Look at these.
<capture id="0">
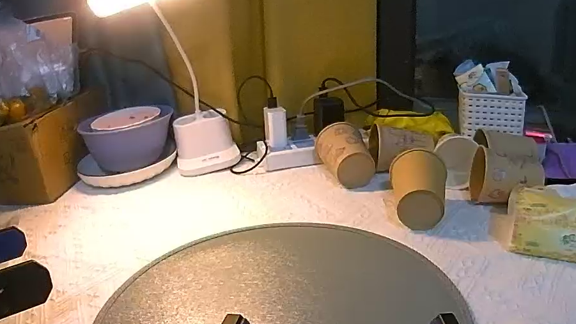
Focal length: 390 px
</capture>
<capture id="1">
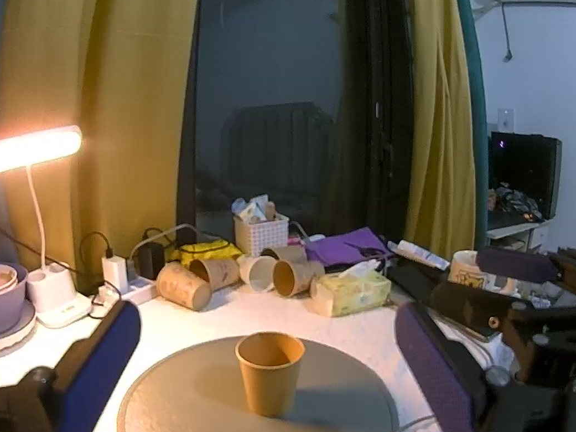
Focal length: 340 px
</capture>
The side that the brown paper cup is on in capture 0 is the right.
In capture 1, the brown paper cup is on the left.
